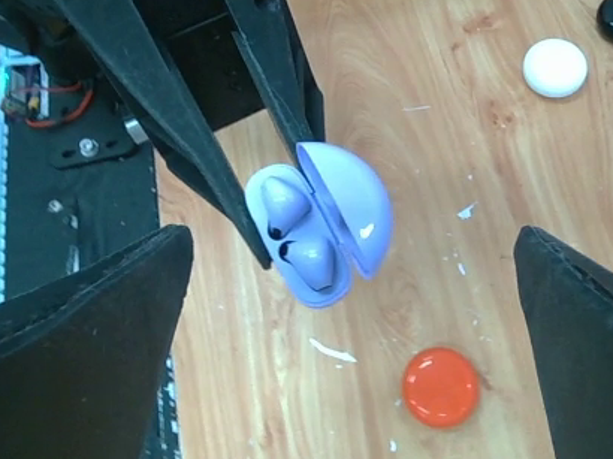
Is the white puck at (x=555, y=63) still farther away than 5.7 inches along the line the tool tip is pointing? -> yes
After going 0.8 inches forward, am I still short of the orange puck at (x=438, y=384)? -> yes
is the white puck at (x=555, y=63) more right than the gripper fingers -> yes
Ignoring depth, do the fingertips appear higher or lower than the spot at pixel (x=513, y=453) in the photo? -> higher
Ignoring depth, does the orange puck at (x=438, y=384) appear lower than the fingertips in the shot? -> yes
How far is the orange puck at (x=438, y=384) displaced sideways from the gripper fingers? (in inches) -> right: 1.8 inches
